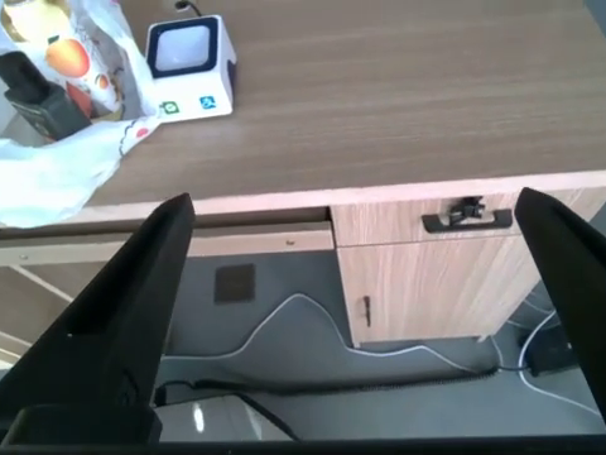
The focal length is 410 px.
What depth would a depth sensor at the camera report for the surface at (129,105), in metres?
About 0.523 m.
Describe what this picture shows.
Open black gripper fingers face a wood-grain counter with a plastic bag and a small white device on top, above a cabinet with a drawer and a grey floor crossed by cables.
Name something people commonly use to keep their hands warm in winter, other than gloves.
Mittens
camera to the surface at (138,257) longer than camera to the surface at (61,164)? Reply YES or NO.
NO.
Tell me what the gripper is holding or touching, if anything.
The gripper is open and isn't holding anything.
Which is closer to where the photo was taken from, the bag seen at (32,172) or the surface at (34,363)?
The surface at (34,363).
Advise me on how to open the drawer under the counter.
Grip its black handle and pull.
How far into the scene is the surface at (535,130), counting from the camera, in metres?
About 0.436 m.
